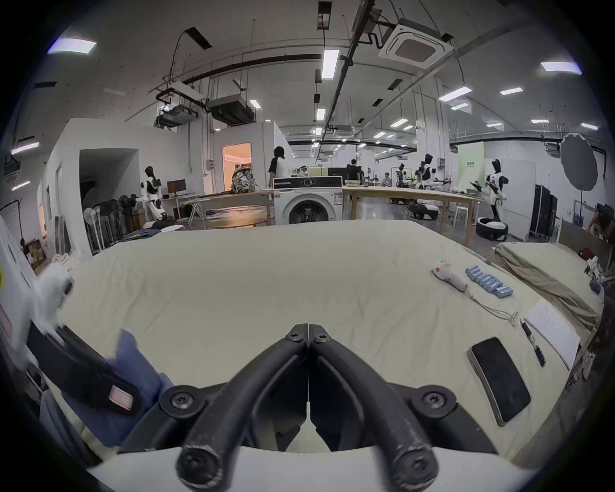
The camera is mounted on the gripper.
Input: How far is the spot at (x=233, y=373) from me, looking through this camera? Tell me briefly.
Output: That's 0.22 m.
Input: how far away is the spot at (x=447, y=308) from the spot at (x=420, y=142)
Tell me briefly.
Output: ~7.25 m
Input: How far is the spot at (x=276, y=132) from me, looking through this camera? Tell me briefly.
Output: Close to 5.98 m.
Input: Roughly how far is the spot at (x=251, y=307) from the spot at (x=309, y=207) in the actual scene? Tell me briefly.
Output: Just about 1.30 m.
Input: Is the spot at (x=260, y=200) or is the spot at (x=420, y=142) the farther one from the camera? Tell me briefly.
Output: The spot at (x=420, y=142) is deeper.
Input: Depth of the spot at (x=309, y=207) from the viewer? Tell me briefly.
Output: Its depth is about 1.57 m.
